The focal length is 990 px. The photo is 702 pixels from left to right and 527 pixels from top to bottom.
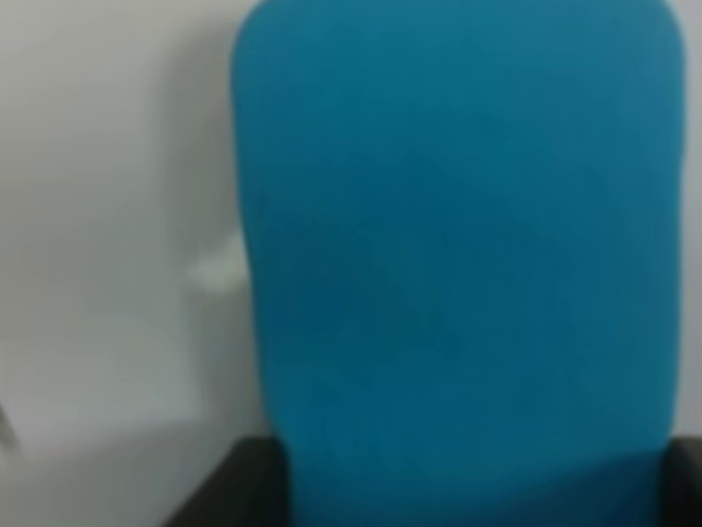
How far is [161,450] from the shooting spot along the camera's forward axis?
13.6 cm

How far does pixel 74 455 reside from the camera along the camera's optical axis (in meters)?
0.136

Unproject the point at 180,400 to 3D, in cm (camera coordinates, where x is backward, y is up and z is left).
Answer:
(-13.6, -1.9, 2.3)

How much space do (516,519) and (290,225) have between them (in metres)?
0.044

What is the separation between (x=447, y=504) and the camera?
0.118m

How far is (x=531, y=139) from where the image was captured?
0.114 m

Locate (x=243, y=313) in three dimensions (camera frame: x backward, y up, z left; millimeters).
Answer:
(-135, -7, 15)

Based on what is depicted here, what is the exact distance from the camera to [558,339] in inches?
4.56

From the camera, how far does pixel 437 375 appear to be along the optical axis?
0.383 ft

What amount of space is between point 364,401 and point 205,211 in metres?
0.036

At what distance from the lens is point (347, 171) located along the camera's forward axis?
0.380ft

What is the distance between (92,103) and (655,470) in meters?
0.086

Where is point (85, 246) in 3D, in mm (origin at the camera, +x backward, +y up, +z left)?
(-135, 2, 35)

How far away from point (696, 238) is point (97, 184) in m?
0.082

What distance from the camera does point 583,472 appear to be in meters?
0.116

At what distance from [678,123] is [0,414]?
9.5cm

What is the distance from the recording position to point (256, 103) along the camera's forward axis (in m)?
0.115

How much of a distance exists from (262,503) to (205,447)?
0.032 meters
